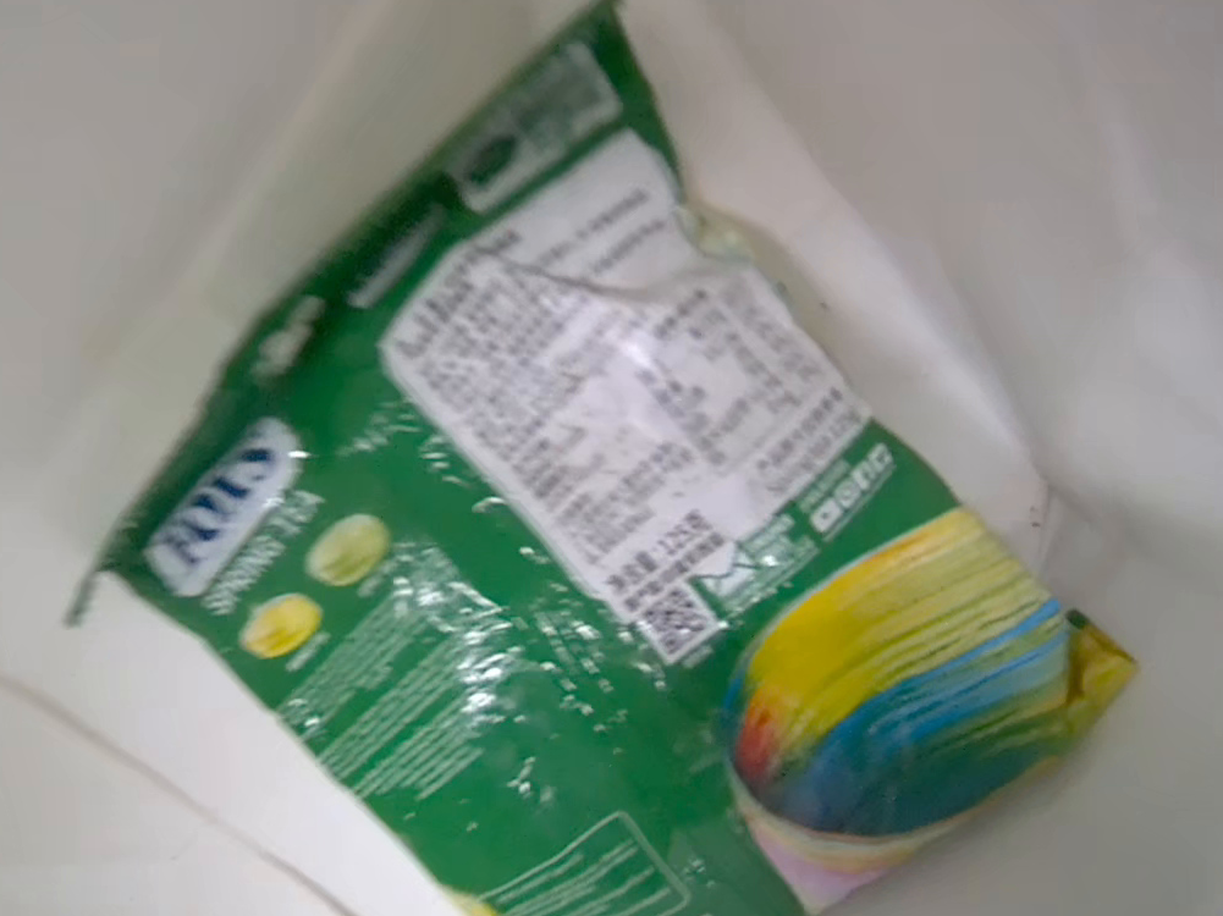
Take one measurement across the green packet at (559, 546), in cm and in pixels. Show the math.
True size ~ 14.3 cm
Edges: (332, 253), (834, 900)
Size in pixels = sqrt((834 - 332)**2 + (900 - 253)**2) = 819 px
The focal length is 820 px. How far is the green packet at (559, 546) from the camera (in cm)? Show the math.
Distance = focal length * true size / size in pixels = 820 * 14.3 / 819 = 14.3 cm
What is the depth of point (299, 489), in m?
0.146
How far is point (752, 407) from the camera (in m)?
0.133
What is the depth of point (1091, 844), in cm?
14.1
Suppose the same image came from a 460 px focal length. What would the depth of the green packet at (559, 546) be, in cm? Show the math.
Distance = focal length * true size / size in pixels = 460 * 14.3 / 819 = 8.0 cm
